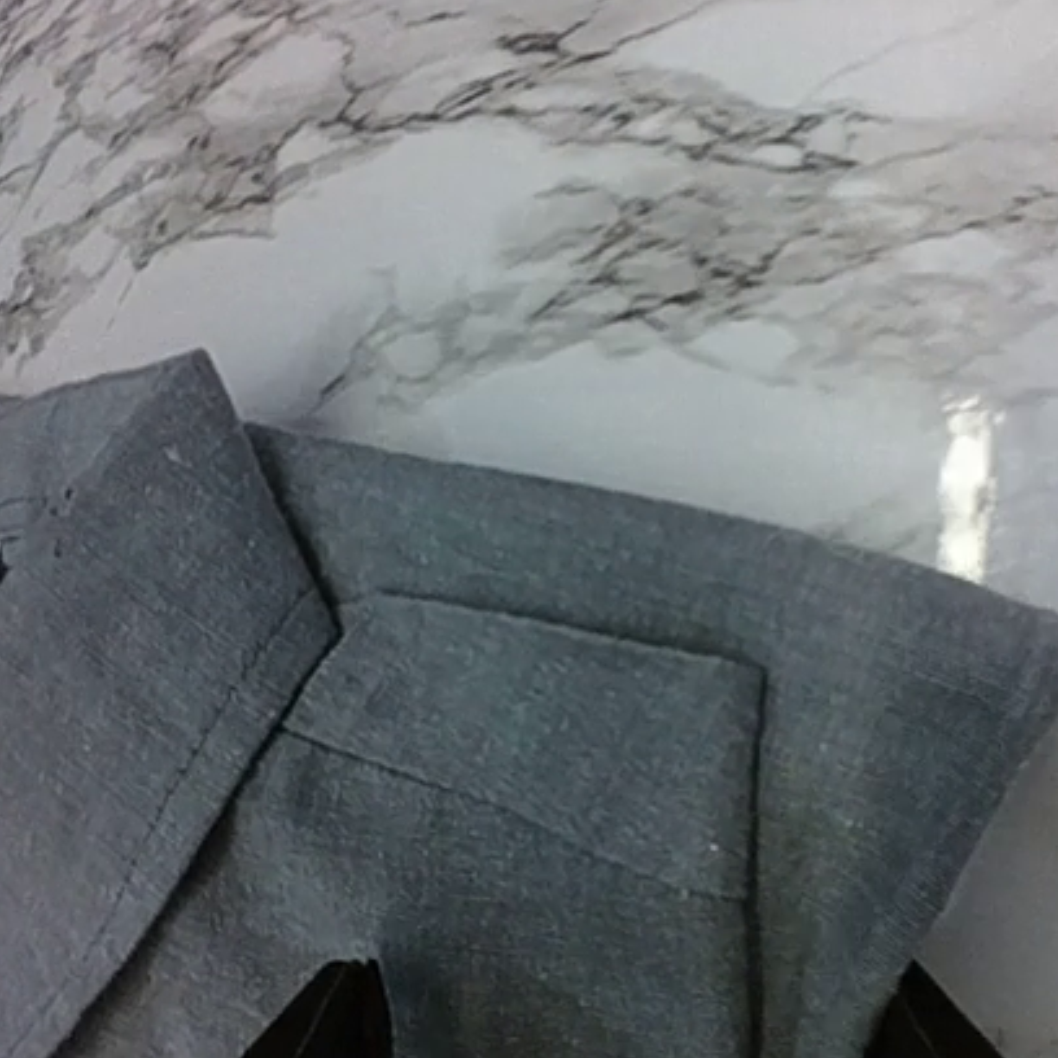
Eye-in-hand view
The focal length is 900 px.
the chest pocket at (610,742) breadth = 24 mm.
